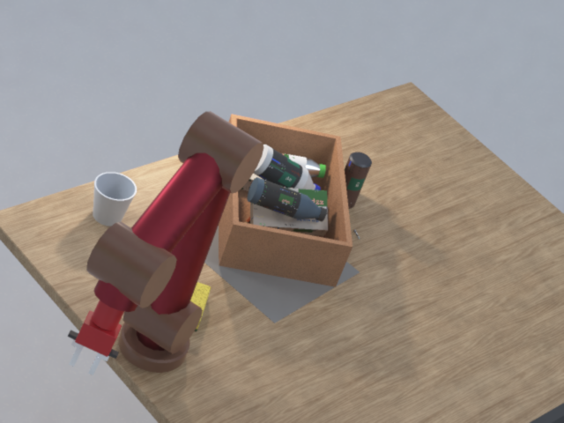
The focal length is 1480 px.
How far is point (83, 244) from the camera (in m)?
3.062
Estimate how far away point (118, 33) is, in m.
5.270
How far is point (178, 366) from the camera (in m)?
2.867
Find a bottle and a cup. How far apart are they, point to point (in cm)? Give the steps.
Bottle: pixel (284, 201), depth: about 315.4 cm
Cup: pixel (112, 197), depth: about 315.9 cm
Offset across the image: about 36.8 cm
Depth offset = 315.9 - 315.4 = 0.5 cm
Straight-line distance = sqrt(offset across the image^2 + depth offset^2) = sqrt(36.8^2 + 0.5^2) = 36.8 cm
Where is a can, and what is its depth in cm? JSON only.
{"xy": [356, 175], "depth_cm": 333.0}
